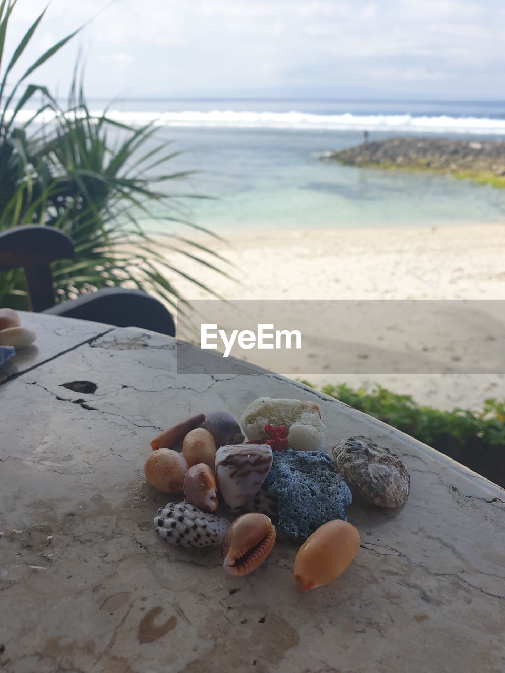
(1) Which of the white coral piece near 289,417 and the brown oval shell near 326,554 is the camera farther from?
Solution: white coral piece
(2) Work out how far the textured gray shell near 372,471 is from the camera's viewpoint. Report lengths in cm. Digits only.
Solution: 32.6
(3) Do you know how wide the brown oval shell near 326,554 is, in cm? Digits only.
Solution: 1.7
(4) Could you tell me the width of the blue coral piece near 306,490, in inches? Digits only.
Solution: 1.3
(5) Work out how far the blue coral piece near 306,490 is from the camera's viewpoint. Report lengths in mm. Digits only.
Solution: 319
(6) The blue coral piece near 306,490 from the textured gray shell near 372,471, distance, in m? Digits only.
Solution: 0.029
